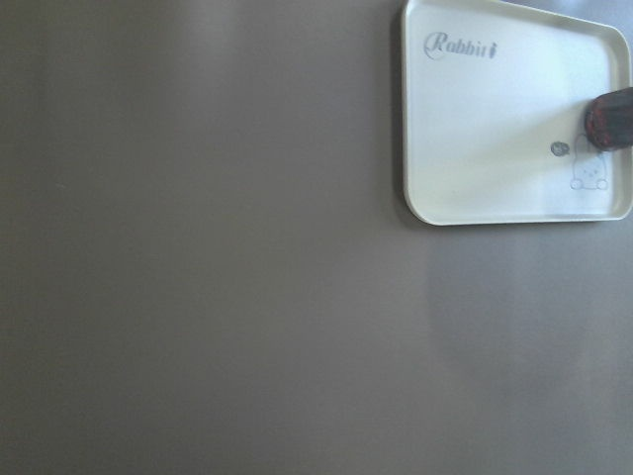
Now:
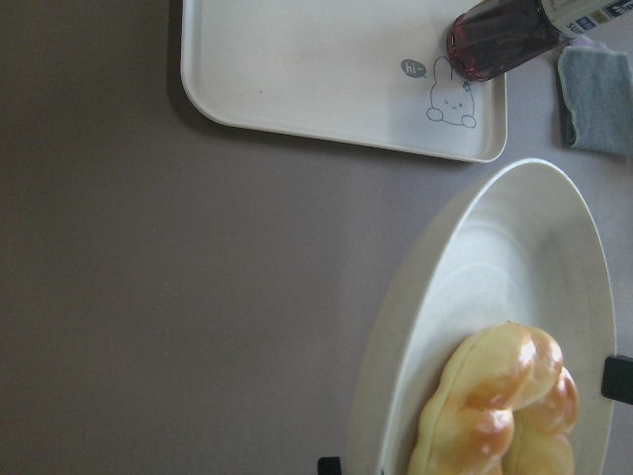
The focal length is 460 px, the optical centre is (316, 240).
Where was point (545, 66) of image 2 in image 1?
out of view
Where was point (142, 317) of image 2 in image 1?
[451, 366]
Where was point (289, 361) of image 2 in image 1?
[531, 386]
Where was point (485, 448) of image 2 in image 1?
out of view
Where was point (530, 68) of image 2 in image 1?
out of view
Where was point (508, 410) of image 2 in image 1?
out of view
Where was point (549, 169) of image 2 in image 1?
out of view
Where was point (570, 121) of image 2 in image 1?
out of view
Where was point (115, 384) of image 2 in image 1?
[440, 411]
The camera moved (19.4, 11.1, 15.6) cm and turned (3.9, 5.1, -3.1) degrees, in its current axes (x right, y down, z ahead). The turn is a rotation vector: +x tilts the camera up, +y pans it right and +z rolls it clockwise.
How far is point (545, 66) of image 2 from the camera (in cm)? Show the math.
Match in image 1: out of view, so can't triangulate
Depth by eye ≈ 49.0 cm
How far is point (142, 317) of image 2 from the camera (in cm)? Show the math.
Match in image 1: (451, 366)
Lens distortion: small
With the camera's turn undone = (451, 366) rotated by (-3.9, -5.1, 3.1) degrees = (402, 403)
Disparity in x = 402 - 142 = 260 px
Pixels from centre = 402 - 316 = 86 px
Depth = (focal length × move right - pixels from centre × move ahead) / disparity = (460 × 19.4 - 86 × 15.6) / 260 = (8924 - 1341.6) / 260 = 7582.4 / 260 = 29.2 cm
